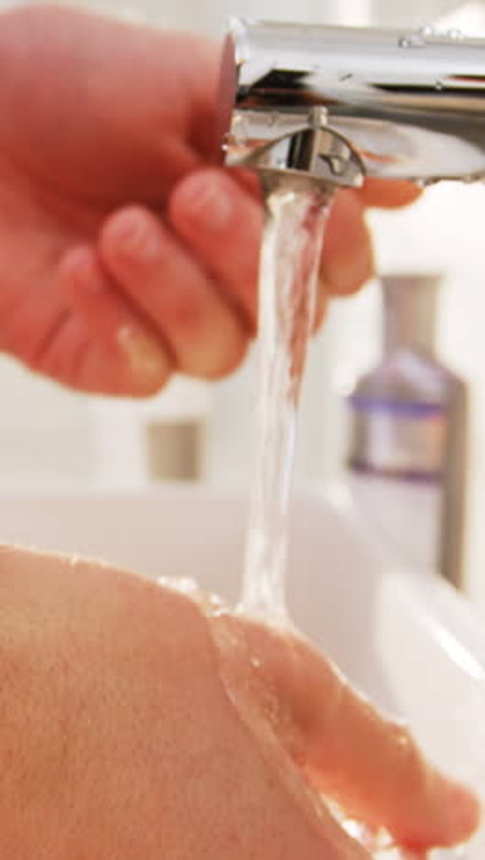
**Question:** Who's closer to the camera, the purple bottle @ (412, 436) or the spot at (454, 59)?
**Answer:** The spot at (454, 59) is nearer the lens.

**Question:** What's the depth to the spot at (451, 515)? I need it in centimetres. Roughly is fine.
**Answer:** The depth is 91 centimetres.

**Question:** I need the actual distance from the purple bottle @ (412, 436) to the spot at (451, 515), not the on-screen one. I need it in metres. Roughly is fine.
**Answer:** Approximately 0.06 metres.

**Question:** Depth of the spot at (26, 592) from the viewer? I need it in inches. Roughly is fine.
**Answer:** It's 22 inches away.

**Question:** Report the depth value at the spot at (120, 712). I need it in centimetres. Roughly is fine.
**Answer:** 54 centimetres, roughly.

